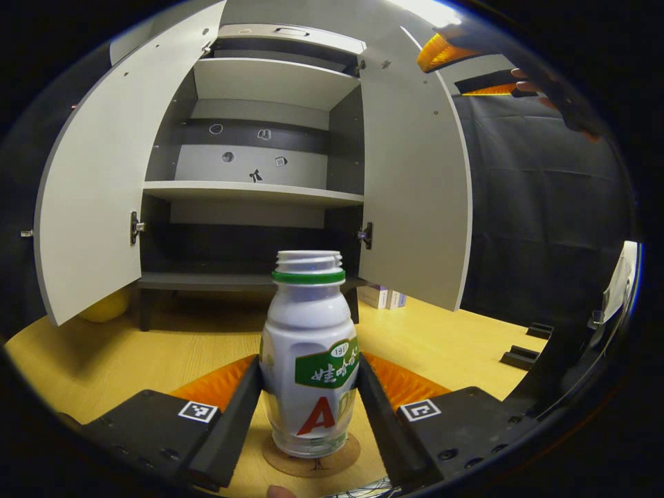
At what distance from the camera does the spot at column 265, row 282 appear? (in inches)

Around 16 inches

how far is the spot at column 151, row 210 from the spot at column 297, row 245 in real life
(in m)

Around 0.43 metres

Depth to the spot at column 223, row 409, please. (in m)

Around 0.06 metres

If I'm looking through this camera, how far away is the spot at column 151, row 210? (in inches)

Around 14 inches

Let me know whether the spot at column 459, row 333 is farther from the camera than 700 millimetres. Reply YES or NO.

NO

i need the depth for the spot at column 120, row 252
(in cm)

Around 21 centimetres

